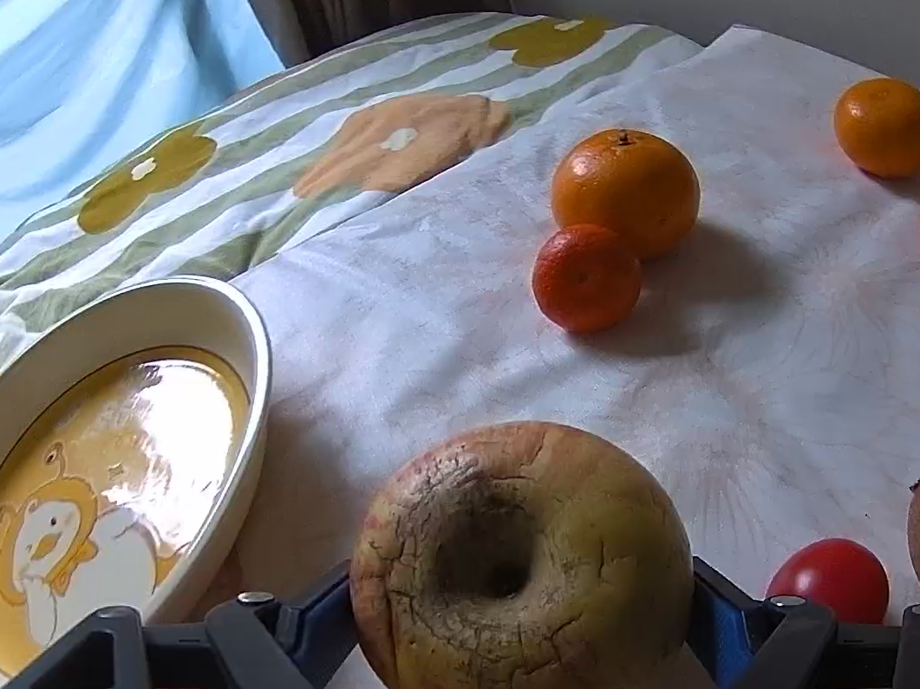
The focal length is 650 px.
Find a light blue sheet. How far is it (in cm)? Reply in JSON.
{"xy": [108, 26], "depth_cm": 100.0}
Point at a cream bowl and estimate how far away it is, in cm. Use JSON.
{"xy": [210, 316], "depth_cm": 24.4}
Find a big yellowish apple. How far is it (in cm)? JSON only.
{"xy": [523, 581], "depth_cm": 11.6}
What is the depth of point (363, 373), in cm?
24.0
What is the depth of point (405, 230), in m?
0.298
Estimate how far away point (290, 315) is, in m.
0.272
